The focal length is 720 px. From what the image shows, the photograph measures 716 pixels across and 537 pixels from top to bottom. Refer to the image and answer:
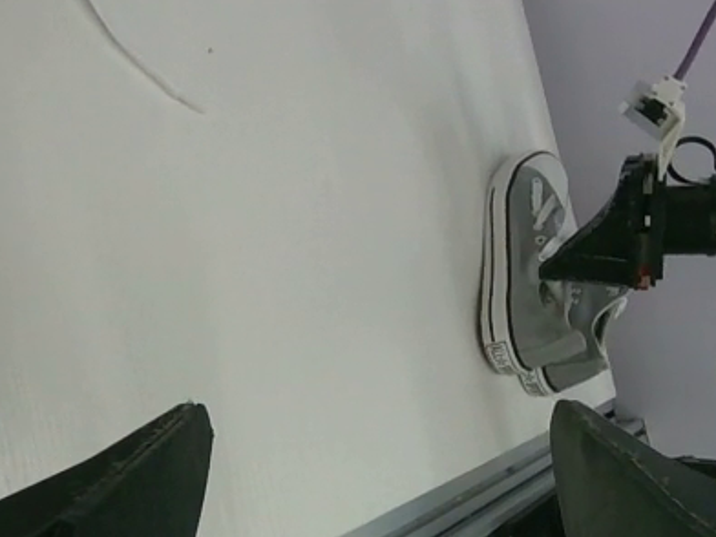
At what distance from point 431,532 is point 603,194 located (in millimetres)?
557

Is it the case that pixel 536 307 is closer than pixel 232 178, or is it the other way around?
pixel 232 178

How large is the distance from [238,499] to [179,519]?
0.799ft

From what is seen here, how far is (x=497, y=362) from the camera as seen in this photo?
1.926 feet

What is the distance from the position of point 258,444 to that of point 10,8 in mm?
237

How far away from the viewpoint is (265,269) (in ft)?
1.362

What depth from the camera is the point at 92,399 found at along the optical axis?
30.8 cm

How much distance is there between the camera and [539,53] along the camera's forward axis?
3.079 ft

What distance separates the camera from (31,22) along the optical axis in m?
0.336

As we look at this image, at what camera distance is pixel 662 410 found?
33.68 inches

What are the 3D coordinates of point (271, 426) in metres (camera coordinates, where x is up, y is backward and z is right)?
(-0.086, -0.386, -0.047)

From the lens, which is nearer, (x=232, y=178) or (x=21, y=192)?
(x=21, y=192)

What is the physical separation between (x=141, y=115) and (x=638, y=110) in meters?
0.371

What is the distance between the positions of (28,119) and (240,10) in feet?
0.592

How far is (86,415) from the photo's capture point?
0.304 m

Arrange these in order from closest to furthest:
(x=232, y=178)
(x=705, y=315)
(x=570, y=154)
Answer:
(x=232, y=178) → (x=705, y=315) → (x=570, y=154)

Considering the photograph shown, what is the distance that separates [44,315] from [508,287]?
39.7cm

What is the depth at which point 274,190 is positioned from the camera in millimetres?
439

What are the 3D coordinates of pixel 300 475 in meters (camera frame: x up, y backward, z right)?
(-0.116, -0.394, -0.032)

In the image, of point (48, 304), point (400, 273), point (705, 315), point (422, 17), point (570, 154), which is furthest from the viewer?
point (570, 154)

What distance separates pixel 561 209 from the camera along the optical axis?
2.268 ft

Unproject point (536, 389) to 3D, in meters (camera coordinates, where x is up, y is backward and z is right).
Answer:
(-0.110, -0.635, 0.161)

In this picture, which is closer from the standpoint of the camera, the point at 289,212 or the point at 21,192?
the point at 21,192
